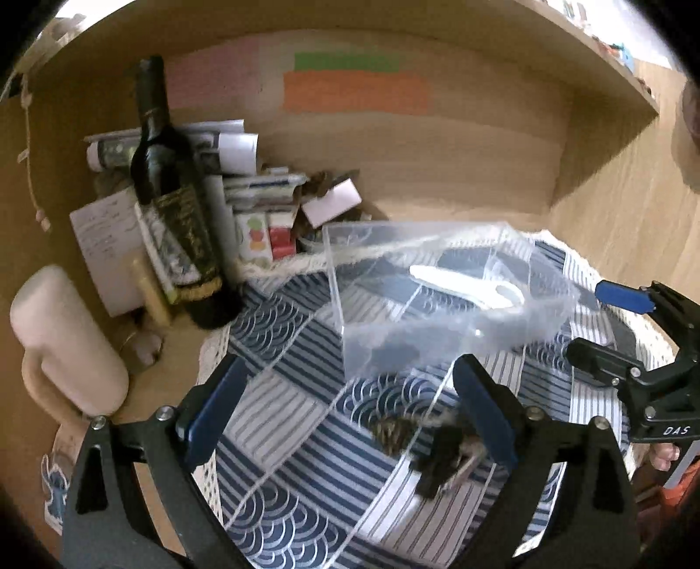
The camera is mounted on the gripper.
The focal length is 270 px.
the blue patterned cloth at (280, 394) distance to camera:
8.4 in
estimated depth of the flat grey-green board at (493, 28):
Not visible
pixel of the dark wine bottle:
(175, 206)
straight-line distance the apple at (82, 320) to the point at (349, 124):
Not in the image
